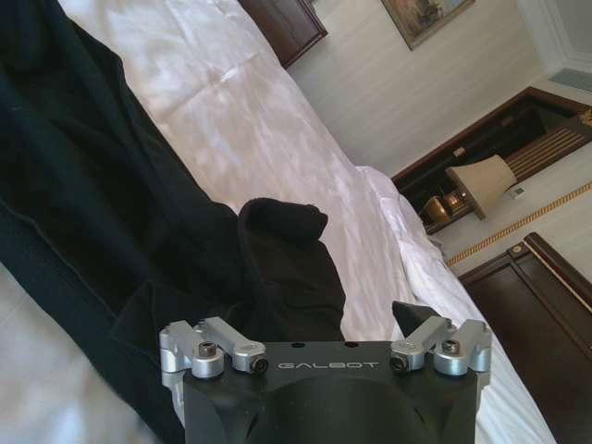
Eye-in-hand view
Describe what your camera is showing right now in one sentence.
My gripper is over a bed with white sheets and a dark piece of fabric or clothing lying on it, in a tilted view of a room with a lamp, dark wood furniture and a framed picture on the wall.
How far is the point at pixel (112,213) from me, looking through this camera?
About 0.21 m.
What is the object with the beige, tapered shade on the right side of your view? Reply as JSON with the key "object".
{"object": "lamp"}
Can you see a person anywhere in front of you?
No, nobody is visible.
